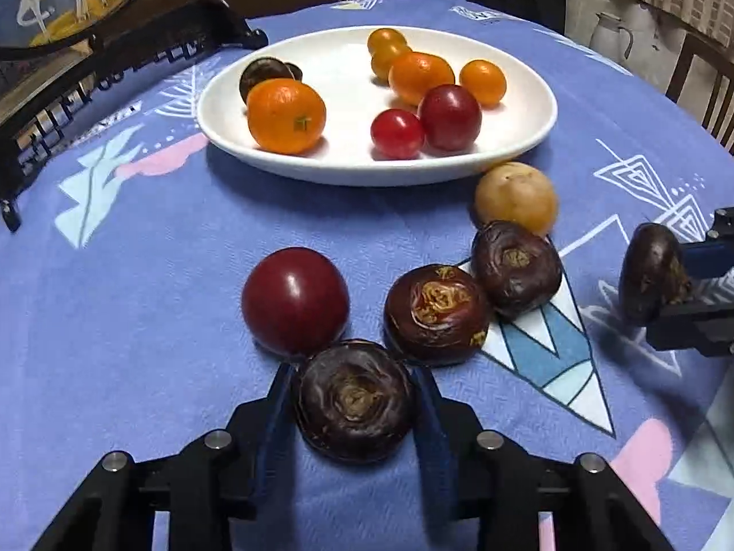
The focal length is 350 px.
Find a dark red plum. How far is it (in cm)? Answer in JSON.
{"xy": [295, 299], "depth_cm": 11.5}
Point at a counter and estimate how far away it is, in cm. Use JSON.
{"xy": [100, 322], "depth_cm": 15.5}
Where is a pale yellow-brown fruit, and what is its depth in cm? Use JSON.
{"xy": [515, 196], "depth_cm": 14.3}
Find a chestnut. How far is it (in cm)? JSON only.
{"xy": [355, 401], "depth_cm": 10.5}
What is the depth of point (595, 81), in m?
0.27
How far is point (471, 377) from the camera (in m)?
0.13
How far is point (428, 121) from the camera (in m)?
0.17
